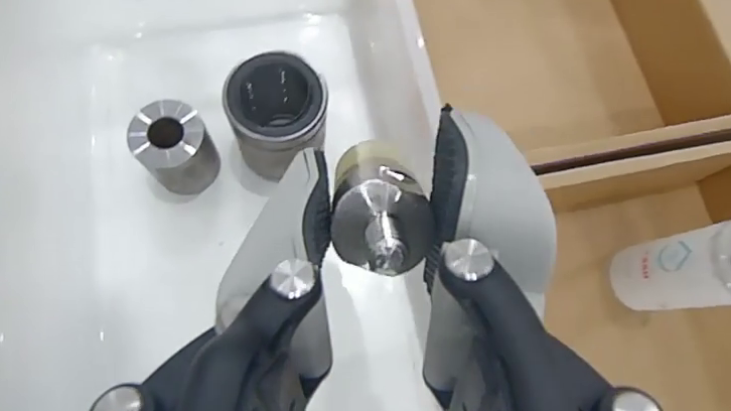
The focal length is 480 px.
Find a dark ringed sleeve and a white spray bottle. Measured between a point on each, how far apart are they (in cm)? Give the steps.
Dark ringed sleeve: pixel (272, 109), depth ≈ 26.9 cm
White spray bottle: pixel (729, 265), depth ≈ 21.4 cm
Gap across the image ≈ 23.6 cm
Depth gap = 26.9 - 21.4 = 5.5 cm
Total distance = √(gap across the image² + depth gap²) = √(23.6² + 5.5²) = 24.2 cm
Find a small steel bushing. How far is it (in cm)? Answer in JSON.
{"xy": [173, 143], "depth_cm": 25.7}
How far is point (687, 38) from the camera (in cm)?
32.3
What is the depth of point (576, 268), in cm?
30.2
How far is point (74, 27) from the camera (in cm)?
29.5
